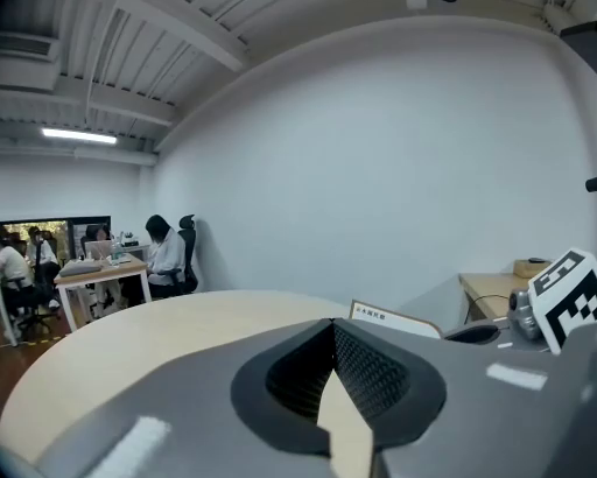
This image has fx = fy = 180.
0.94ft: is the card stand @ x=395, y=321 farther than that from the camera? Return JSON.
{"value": false}
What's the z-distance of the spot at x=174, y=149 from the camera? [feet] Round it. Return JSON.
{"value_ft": 8}
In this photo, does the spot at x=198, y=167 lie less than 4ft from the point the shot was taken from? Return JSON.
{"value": false}
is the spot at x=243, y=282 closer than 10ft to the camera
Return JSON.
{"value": true}
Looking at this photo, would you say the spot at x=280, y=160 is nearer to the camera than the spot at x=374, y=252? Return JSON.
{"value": false}
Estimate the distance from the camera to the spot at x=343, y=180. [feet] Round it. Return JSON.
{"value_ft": 4}
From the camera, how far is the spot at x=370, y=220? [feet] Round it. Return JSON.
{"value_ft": 3}
